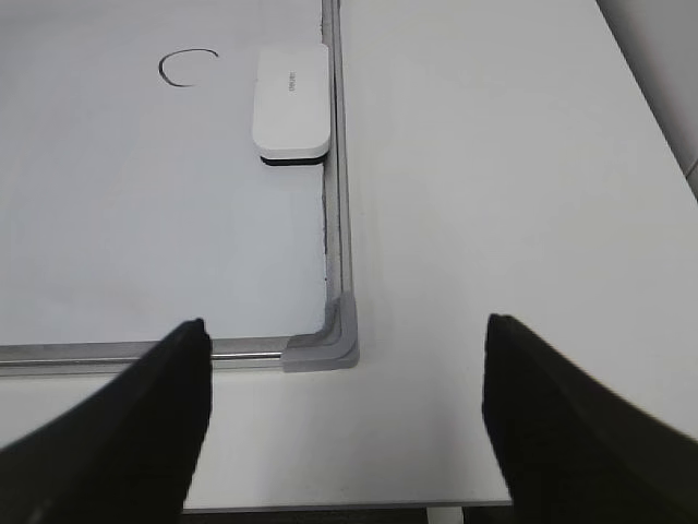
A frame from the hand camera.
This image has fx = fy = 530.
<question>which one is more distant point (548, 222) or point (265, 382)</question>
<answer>point (548, 222)</answer>
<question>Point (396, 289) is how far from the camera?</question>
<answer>370 millimetres</answer>
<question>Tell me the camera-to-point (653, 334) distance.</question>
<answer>350 millimetres</answer>
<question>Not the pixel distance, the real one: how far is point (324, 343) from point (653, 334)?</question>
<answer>213 millimetres</answer>
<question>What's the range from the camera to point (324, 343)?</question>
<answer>334 millimetres</answer>
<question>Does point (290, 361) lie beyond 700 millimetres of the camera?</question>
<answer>no</answer>
